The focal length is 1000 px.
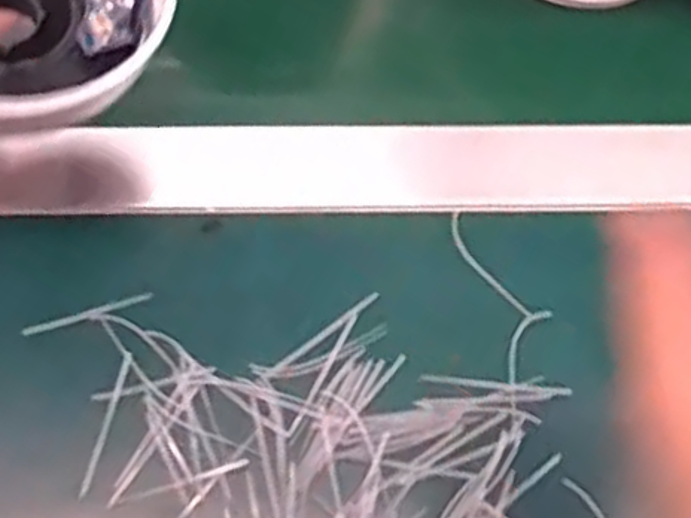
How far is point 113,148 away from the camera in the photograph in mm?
440

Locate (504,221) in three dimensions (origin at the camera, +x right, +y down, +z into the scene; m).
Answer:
(0.062, -0.017, 0.419)

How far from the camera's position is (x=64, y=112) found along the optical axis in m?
0.316

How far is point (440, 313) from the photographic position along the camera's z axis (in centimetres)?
42.9

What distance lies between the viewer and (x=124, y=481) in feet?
1.168

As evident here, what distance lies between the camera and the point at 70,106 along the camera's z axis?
315 millimetres

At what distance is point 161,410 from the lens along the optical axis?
0.365m

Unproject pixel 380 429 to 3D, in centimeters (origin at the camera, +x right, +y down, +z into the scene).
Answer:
(1.0, 6.0, 37.3)

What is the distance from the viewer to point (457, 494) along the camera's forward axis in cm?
37.0

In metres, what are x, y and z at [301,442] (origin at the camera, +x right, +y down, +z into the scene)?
(-0.018, 0.065, 0.368)

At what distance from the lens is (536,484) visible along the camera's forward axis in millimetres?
378

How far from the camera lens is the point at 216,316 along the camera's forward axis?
16.93 inches
